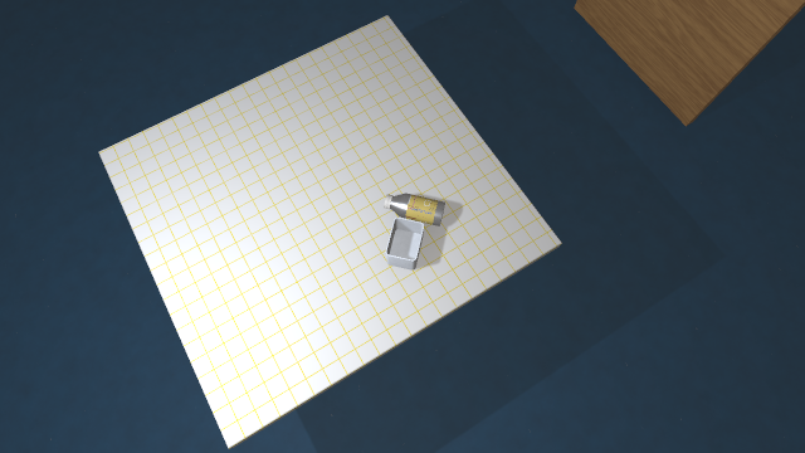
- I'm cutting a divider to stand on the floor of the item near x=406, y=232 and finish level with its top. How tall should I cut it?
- Around 6.2 centimeters.
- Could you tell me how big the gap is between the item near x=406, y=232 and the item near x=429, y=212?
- Around 1.7 centimeters.
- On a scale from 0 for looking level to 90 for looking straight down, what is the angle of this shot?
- Around 69°.
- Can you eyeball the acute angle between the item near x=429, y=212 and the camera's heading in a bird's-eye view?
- Around 75°.
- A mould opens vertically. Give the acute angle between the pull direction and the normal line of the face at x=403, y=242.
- Around 0°.
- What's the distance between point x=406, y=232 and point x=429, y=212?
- Around 7.1 centimeters.
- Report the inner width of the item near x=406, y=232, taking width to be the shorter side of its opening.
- Around 5.8 centimeters.
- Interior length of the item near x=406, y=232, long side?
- Around 7.9 centimeters.
